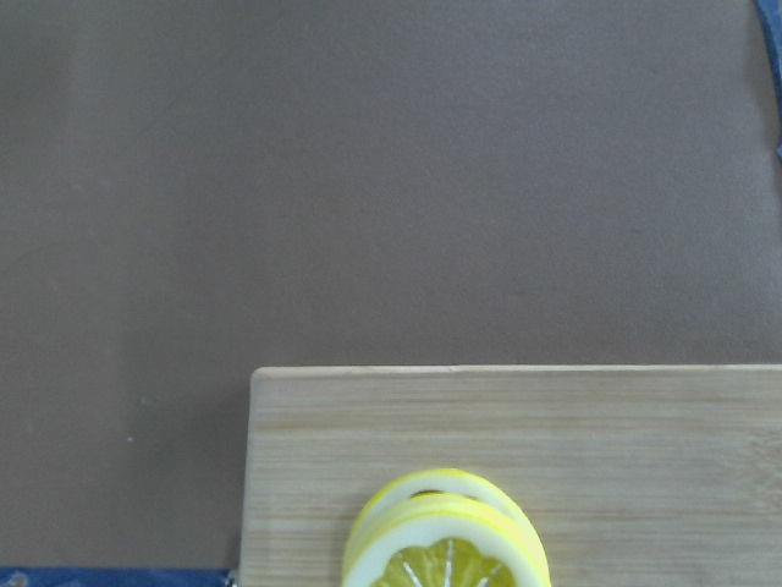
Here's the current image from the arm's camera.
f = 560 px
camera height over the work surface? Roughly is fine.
It's 199 mm up.

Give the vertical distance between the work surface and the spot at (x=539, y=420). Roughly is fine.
It's 16 mm up.

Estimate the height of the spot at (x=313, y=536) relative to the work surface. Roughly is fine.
Its height is 15 mm.

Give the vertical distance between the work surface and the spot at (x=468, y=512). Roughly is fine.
It's 31 mm up.

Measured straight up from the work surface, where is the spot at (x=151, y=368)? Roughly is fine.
It's 0 mm up.

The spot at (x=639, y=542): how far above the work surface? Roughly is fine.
It's 15 mm up.

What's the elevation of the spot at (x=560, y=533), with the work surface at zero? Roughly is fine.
Its height is 15 mm.

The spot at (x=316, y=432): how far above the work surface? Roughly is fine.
It's 16 mm up.

